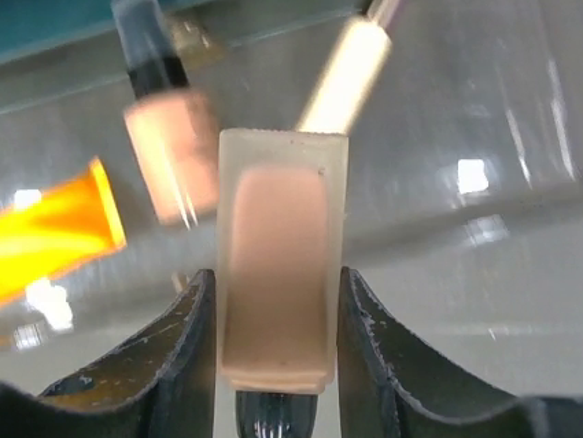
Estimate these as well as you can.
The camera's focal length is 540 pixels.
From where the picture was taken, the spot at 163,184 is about 21 cm away.
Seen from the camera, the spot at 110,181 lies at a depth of 33 cm.
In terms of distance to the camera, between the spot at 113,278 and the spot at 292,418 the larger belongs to the spot at 113,278.
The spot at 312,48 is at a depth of 32 cm.
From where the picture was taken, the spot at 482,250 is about 32 cm away.
